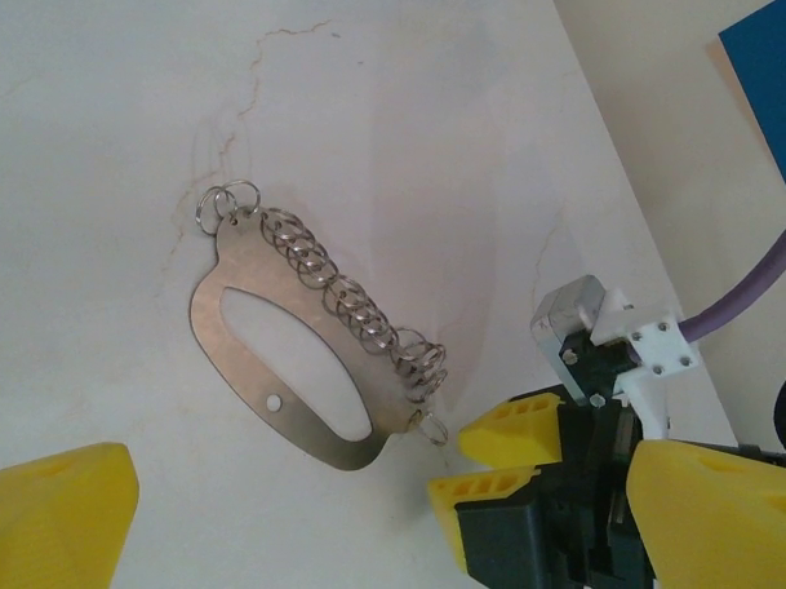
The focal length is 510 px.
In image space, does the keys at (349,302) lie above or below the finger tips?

above

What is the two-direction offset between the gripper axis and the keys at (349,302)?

0.016 meters left / 0.059 meters down

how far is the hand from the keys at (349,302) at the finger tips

0.183 meters

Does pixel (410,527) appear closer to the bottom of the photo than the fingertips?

yes

